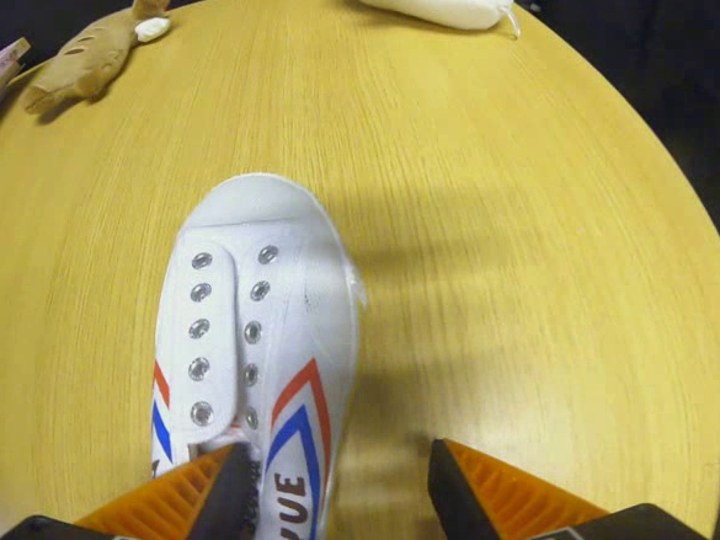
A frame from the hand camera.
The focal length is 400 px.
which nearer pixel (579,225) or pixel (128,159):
pixel (579,225)
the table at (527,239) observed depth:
20.7 centimetres
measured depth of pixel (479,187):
22.6 centimetres
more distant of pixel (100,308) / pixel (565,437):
pixel (100,308)
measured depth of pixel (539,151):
23.6 centimetres
